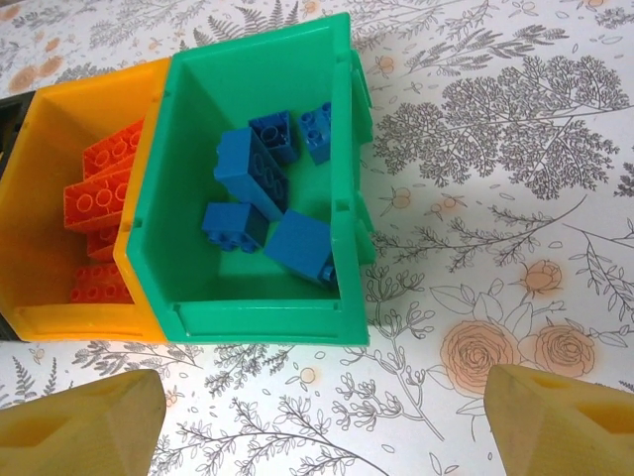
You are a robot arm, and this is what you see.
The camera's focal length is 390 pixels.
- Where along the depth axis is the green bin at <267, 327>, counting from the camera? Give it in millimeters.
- 210 mm
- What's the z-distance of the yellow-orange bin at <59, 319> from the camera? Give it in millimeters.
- 249 mm
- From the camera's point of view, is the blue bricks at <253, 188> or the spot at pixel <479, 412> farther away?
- the blue bricks at <253, 188>
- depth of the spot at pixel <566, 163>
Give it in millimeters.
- 230 mm
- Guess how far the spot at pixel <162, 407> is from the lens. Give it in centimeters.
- 9.5 cm
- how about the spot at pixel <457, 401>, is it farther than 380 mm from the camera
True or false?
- false
